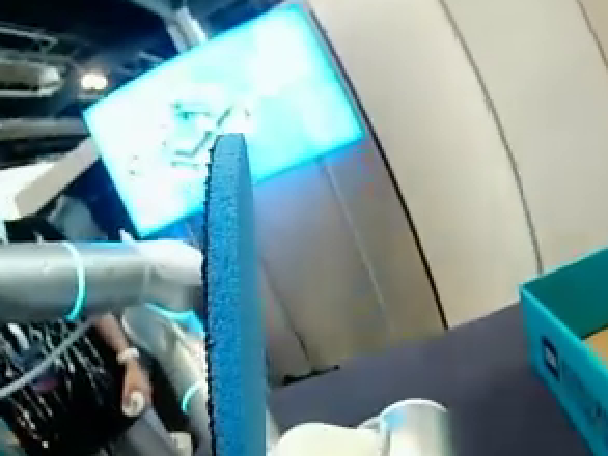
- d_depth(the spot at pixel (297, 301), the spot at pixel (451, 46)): 0.30 metres.
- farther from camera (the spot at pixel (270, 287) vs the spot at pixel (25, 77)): The spot at pixel (25, 77).
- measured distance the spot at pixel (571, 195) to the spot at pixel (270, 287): 1.65 metres.
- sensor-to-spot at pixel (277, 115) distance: 1.74 metres.
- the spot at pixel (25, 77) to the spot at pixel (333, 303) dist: 4.81 metres.
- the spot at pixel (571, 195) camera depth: 1.96 metres.
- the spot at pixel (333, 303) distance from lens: 2.12 metres.
